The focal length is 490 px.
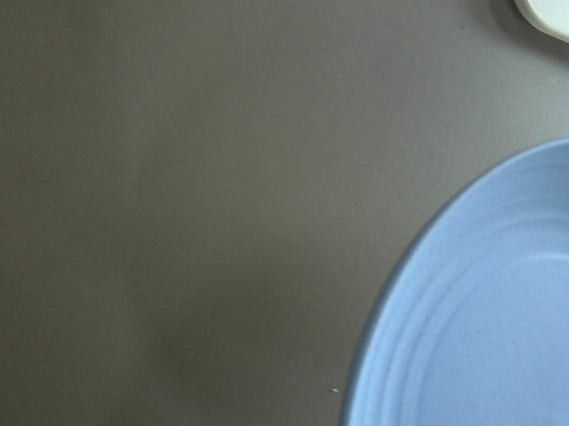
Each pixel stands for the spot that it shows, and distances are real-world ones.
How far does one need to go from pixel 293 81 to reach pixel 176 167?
2.82 inches

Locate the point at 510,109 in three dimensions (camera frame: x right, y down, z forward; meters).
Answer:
(0.134, -0.061, 0.287)

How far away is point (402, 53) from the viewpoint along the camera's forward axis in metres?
0.260

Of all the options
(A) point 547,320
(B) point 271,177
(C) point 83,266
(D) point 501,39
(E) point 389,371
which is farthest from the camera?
(D) point 501,39

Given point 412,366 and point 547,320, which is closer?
point 412,366

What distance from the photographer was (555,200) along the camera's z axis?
19.1 centimetres

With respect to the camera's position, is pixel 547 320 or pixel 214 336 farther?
pixel 214 336

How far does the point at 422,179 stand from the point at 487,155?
0.156 ft

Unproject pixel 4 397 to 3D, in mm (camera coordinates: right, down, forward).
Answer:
(-120, 79, 212)

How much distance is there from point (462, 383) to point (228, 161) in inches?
5.51

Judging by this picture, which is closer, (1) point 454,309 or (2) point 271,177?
(1) point 454,309

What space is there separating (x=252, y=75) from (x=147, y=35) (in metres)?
0.050

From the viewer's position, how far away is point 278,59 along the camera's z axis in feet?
0.787

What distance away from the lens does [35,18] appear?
0.210 meters

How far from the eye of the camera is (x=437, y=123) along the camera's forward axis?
269 millimetres

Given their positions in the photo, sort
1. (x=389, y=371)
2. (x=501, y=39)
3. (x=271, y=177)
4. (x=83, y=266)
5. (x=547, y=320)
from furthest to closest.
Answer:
(x=501, y=39)
(x=271, y=177)
(x=83, y=266)
(x=547, y=320)
(x=389, y=371)

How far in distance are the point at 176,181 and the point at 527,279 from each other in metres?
0.159

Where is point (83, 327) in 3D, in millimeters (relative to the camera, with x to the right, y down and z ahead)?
(-89, 51, 221)

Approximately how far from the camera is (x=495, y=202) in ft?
0.583

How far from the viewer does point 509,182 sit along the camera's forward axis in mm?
176

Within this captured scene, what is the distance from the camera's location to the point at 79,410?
0.222m

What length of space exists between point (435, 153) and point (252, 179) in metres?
0.106

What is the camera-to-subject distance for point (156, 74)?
225mm
